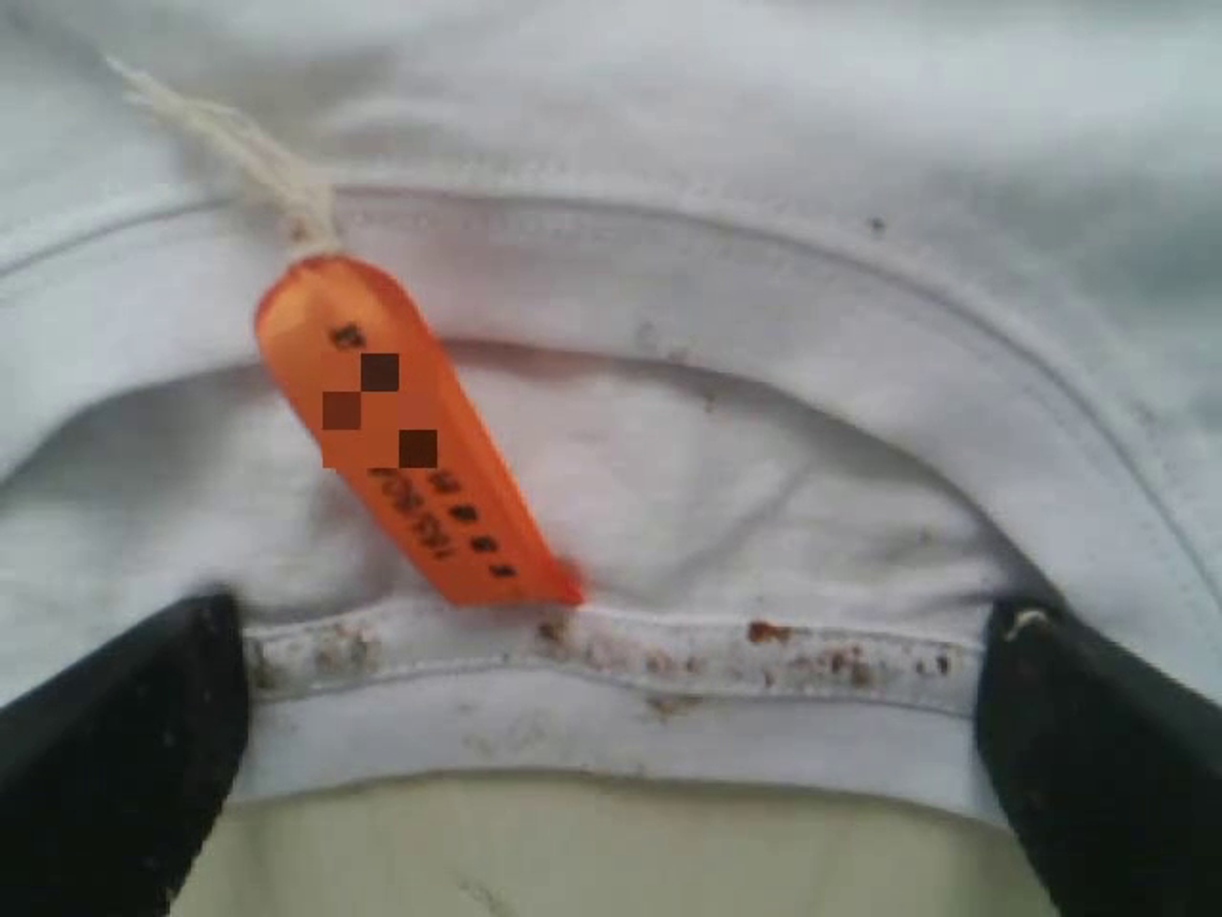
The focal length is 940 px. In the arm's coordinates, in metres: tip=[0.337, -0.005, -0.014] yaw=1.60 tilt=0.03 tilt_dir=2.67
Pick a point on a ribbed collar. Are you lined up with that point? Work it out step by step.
Ribbed collar: pixel (631, 671)
Where the gripper would land: (619, 641)
Gap right in the picture ≈ 0.002 m
Gap up in the picture ≈ -0.004 m
Picture right, in the arm's axes = (cos(yaw), sin(yaw)) = (cos(1.60), sin(1.60)) = (-0.029, 1.000)
Picture up, in the arm's axes = (-sin(yaw), cos(yaw)) = (-1.000, -0.029)
Move = gap right · picture right + gap up · picture up = 0.002 · (-0.029, 1.000) + (-0.004) · (-1.000, -0.029) = (0.004, 0.002) m
Target = tip + move = (0.337, -0.005) + (0.004, 0.002) = (0.341, -0.003) m
Length of the move = √(0.004² + 0.002²) = 0.004 m
Lined up (within 0.02 m)? 0.004 < 0.02, so yes
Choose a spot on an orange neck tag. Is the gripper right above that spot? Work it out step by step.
Orange neck tag: pixel (413, 440)
Where the gripper would land: (619, 641)
Gap right in the picture ≈ -0.023 m
Gap up in the picture ≈ 0.033 m
Picture right, in the arm's axes = (cos(yaw), sin(yaw)) = (cos(1.60), sin(1.60)) = (-0.029, 1.000)
Picture up, in the arm's axes = (-sin(yaw), cos(yaw)) = (-1.000, -0.029)
Move = gap right · picture right + gap up · picture up = -0.023 · (-0.029, 1.000) + 0.033 · (-1.000, -0.029) = (-0.032, -0.024) m
Target = tip + move = (0.337, -0.005) + (-0.032, -0.024) = (0.305, -0.029) m
Length of the move = √((-0.032)² + (-0.024)²) = 0.040 m
Lined up (within 0.02 m)? 0.040 ≥ 0.02, so no
